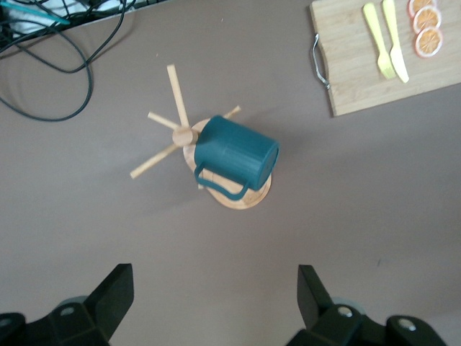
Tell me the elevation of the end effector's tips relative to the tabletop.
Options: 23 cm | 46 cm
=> 46 cm
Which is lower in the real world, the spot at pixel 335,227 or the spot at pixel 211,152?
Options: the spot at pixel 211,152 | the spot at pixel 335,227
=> the spot at pixel 335,227
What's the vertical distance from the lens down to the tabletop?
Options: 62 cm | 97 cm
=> 62 cm
